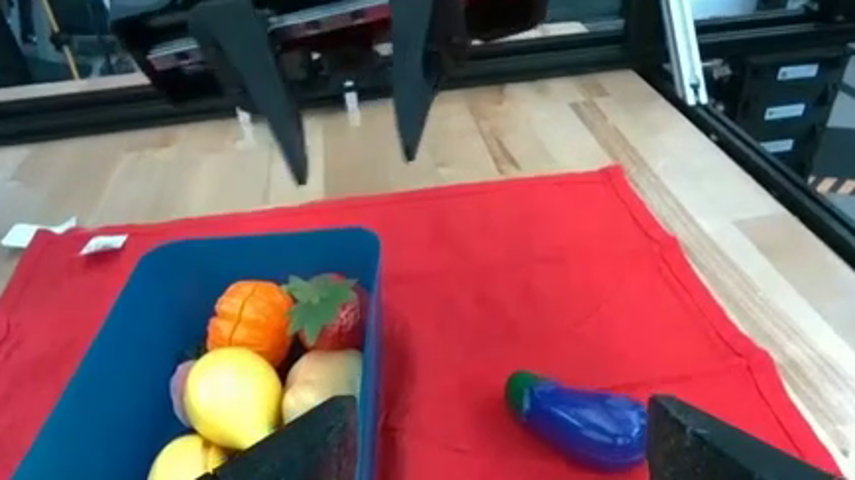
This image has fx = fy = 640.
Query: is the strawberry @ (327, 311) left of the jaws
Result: Yes
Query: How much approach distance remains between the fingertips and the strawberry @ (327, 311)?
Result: Approximately 0.182 meters
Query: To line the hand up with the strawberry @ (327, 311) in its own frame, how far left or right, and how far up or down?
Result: Left 0.066 meters; down 0.043 meters
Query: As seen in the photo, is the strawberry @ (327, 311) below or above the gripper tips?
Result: Above
